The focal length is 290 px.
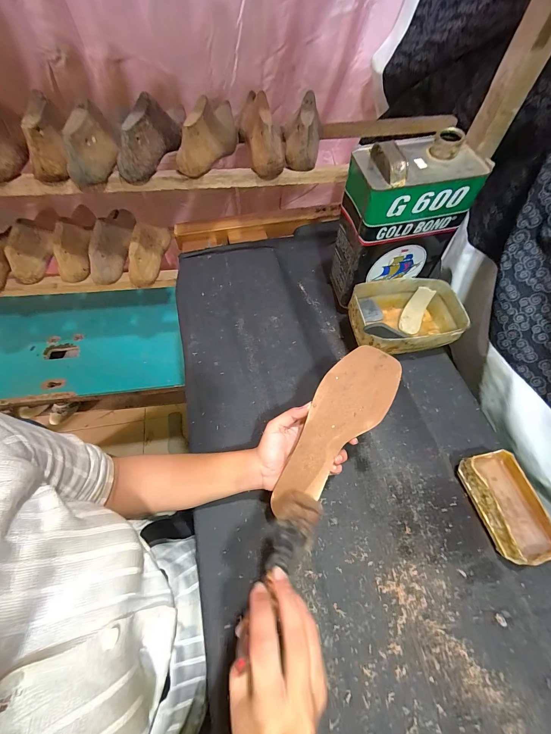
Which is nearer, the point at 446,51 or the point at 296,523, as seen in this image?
the point at 296,523

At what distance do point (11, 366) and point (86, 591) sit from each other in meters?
0.805

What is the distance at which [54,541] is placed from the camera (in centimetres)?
21.2

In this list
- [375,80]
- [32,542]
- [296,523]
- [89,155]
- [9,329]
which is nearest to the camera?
[32,542]

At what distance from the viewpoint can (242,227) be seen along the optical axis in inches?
27.07

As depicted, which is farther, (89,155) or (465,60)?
(465,60)

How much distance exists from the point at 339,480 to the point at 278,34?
0.910 meters

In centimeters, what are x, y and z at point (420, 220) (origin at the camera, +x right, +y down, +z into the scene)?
(20.7, -21.1, 42.3)

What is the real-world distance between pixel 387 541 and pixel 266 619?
0.835 ft

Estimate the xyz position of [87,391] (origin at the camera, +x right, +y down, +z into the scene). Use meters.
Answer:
(-0.487, 0.064, 0.764)

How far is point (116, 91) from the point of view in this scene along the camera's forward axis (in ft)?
2.227

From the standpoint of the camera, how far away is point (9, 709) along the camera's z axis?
0.514 ft

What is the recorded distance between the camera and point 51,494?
0.233 metres

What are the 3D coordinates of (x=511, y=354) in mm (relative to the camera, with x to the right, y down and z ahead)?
(450, -23, 562)

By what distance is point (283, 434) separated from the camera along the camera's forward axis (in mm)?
363

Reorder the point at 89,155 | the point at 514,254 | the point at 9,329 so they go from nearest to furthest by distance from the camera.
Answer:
1. the point at 89,155
2. the point at 514,254
3. the point at 9,329

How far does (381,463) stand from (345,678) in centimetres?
25.1

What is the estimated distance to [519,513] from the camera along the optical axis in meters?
0.390

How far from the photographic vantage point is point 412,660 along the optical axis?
32.4cm

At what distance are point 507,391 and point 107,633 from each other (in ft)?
2.307

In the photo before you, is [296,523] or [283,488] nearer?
[296,523]

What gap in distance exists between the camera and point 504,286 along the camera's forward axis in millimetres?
548

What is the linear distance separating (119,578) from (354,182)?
0.595m
